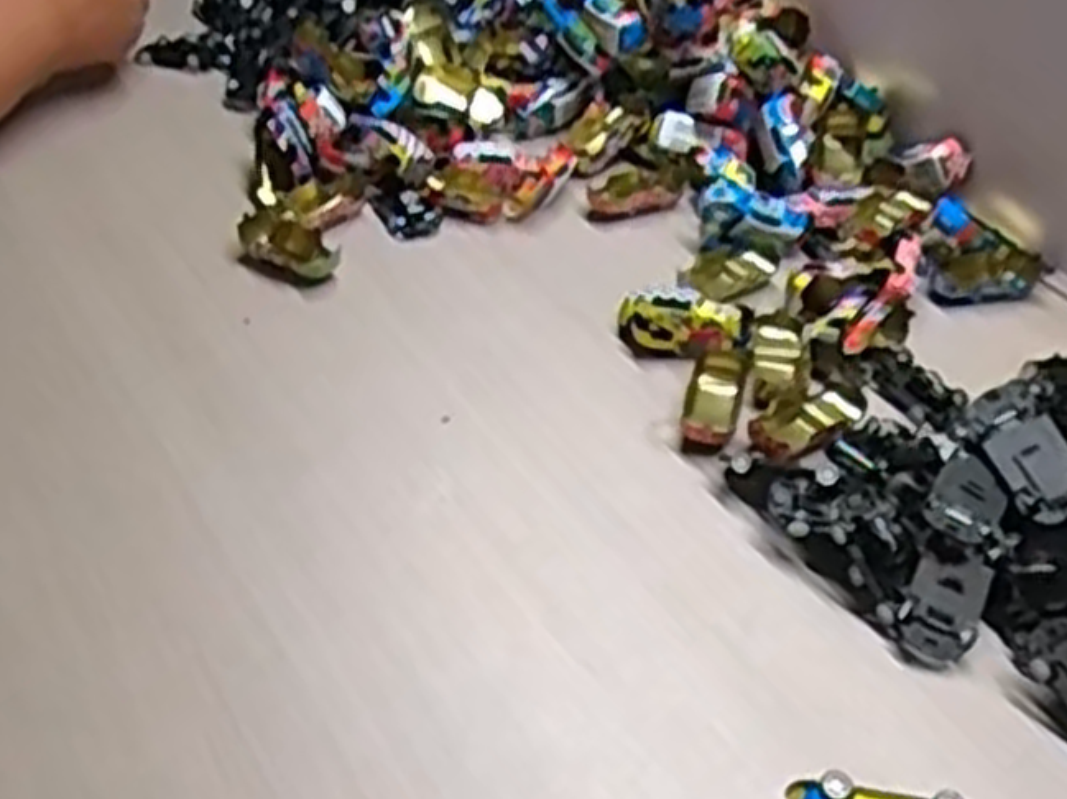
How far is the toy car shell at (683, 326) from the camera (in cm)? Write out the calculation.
Opposite edges: (615, 321), (749, 321)
True span ≈ 7.1 cm
Span in pixels = 749 − 615 = 134 px
Focal length ≈ 1220 px
Distance from the camera = focal length × true span ÷ span in pixels = 1220 × 7.1 ÷ 134 = 64.6 cm
